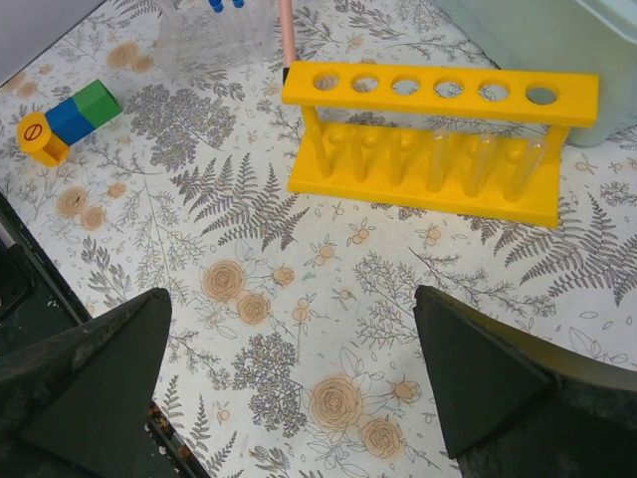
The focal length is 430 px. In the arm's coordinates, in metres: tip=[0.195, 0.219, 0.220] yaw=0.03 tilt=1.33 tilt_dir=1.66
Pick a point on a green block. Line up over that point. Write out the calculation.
Green block: at (95, 100)
Where the gripper would land: (356, 381)
Gap right in the picture ≈ -0.274 m
Gap up in the picture ≈ 0.313 m
Picture right, in the arm's axes = (cos(yaw), sin(yaw)) = (cos(0.03), sin(0.03)) = (1.000, 0.030)
Picture up, in the arm's axes = (-sin(yaw), cos(yaw)) = (-0.030, 1.000)
Move = gap right * picture right + gap up * picture up = -0.274 * (1.000, 0.030) + 0.313 * (-0.030, 1.000) = (-0.283, 0.305) m
Target = tip + move = (0.195, 0.219) + (-0.283, 0.305) = (-0.088, 0.524) m
Distance to move = sqrt((-0.283)^2 + 0.305^2) = 0.416 m
Lined up to begin with (within 0.02 m)? 0.416 >= 0.02, so no
